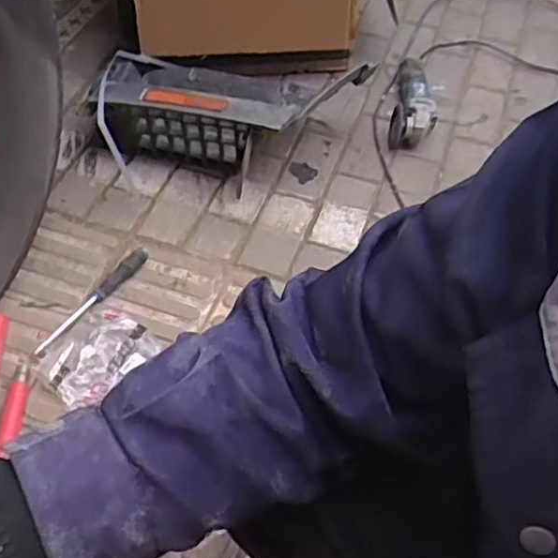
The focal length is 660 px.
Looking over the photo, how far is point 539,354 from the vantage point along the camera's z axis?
258mm

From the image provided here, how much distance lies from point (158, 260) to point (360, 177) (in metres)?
0.425

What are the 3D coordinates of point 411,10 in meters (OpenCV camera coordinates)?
(0.322, -0.653, 1.609)

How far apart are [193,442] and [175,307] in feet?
2.547

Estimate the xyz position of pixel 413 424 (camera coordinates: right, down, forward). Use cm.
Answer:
(7.3, 7.9, 35.7)

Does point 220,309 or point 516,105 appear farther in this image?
point 516,105

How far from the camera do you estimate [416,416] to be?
355 millimetres

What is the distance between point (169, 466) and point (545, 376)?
0.182m

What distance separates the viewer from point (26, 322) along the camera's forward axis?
42.59 inches

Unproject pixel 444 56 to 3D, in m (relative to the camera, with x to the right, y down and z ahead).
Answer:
(0.382, -0.511, 1.517)

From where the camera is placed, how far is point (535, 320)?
26.5 cm

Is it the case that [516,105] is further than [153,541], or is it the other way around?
[516,105]

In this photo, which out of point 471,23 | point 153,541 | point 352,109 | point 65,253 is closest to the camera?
point 153,541

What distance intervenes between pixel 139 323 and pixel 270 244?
0.275m

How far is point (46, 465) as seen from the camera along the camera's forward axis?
311 mm

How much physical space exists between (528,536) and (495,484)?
24 mm

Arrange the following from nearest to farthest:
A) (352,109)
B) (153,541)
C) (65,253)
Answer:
1. (153,541)
2. (65,253)
3. (352,109)

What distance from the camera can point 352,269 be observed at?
1.163 feet

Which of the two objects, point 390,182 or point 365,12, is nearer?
point 390,182

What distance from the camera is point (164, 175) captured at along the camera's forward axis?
1.283 metres

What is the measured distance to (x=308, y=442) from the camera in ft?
1.180

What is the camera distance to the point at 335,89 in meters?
1.298

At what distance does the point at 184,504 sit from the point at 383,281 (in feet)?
0.496
